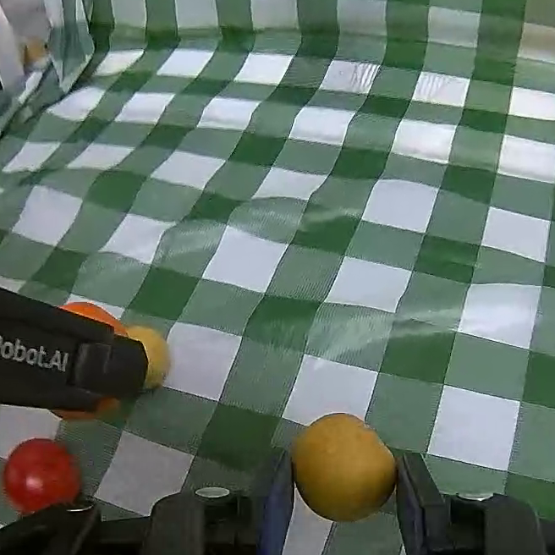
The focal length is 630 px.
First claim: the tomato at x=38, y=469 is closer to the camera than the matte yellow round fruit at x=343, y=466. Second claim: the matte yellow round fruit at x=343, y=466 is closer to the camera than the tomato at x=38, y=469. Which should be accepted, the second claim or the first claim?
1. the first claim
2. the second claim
2. the second claim

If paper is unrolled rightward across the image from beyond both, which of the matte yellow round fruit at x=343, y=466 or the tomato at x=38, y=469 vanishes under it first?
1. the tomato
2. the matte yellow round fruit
1. the tomato

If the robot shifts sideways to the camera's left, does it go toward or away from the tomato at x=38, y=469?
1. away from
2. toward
2. toward

